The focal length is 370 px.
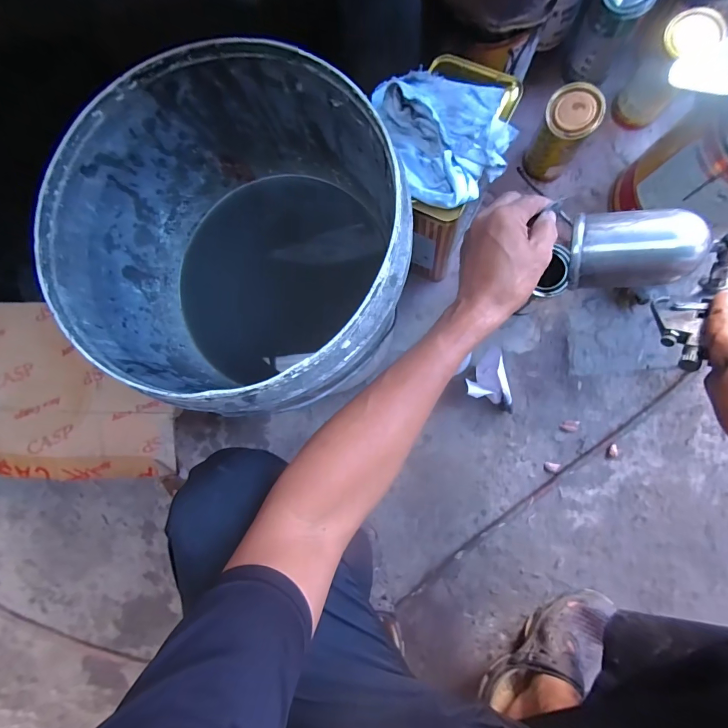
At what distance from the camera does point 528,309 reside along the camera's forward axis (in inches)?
24.00

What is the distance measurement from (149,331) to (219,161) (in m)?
0.212

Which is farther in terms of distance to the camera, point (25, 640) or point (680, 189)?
point (25, 640)

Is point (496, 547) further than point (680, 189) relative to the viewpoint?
Yes

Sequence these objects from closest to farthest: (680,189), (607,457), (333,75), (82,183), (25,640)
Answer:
(333,75), (82,183), (680,189), (607,457), (25,640)

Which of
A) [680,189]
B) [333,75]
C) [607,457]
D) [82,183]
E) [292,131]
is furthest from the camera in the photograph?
[607,457]

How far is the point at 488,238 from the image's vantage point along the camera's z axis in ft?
1.094

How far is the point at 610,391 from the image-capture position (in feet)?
1.949

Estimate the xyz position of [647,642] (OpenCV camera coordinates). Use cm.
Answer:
(35.3, 34.8, 45.9)

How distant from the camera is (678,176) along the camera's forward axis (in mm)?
461

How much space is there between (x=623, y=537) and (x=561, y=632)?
181 mm

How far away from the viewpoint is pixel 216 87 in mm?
345

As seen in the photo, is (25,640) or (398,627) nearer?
(398,627)

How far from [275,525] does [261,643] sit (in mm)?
77

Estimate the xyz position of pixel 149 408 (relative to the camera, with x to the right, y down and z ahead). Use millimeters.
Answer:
(-273, 57, 468)

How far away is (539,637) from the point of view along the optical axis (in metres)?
0.581

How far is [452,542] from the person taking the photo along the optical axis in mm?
628

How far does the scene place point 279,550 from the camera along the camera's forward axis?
0.869 feet

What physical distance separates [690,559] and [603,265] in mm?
544

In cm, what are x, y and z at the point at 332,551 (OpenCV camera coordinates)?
(-2.5, 15.0, 29.4)

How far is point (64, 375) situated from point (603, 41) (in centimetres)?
87.6

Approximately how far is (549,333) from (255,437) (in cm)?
53.6

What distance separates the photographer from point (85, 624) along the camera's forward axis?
71.3 cm
